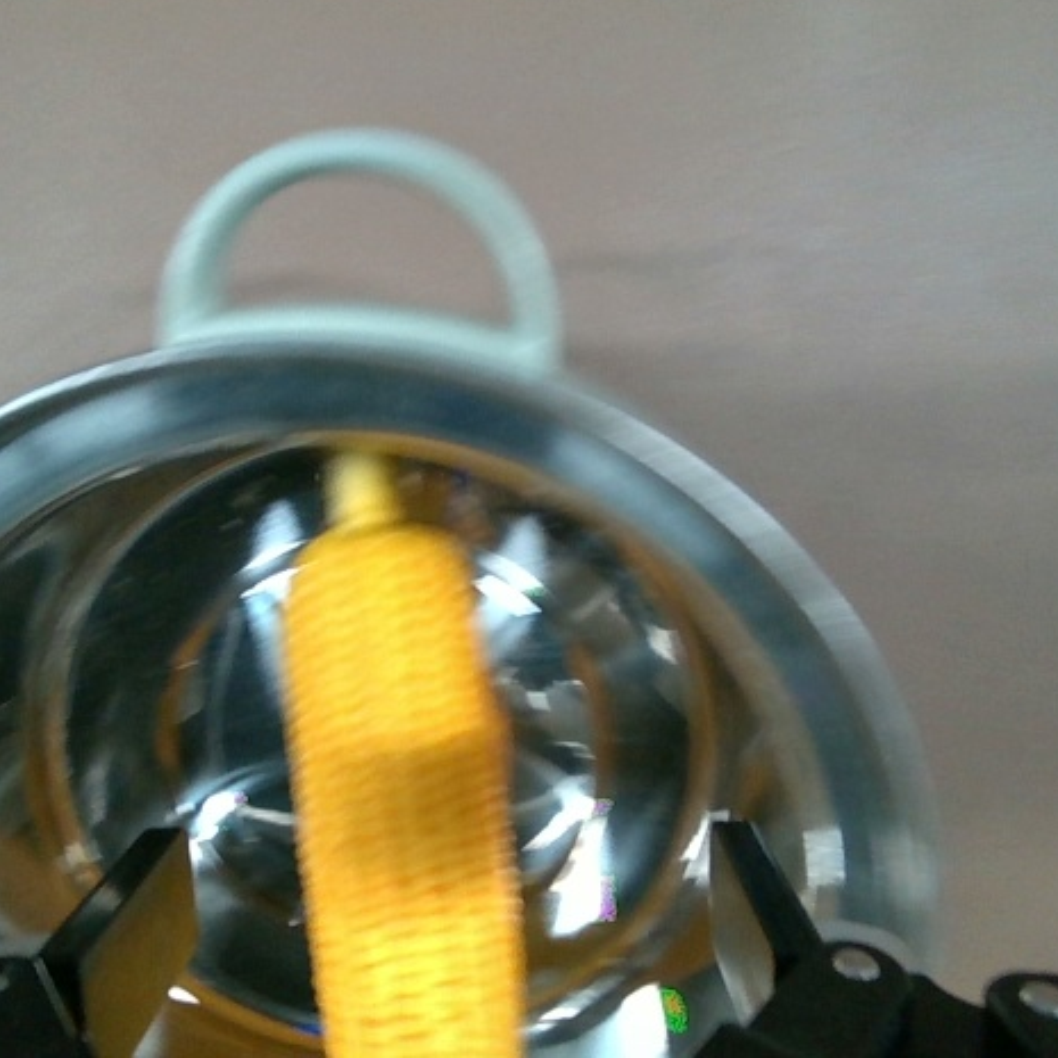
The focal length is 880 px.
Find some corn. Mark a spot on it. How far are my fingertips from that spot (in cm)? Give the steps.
Where the fingertips would meet: at (455, 836), depth ≈ 16.4 cm
Corn: at (399, 729), depth ≈ 18.0 cm
Ahead = object depth - fingertip depth = 18.0 - 16.4 = 1.6 cm
Right of the fingertips ≈ -1.2 cm
Down from the fingertips ≈ -1.6 cm
Distance = √(ahead² + right² + down²) = √(1.6² + (-1.2)² + (-1.6)²) = 2.6 cm
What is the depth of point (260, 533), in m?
0.24
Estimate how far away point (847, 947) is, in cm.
10.7
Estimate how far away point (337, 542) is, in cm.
18.5
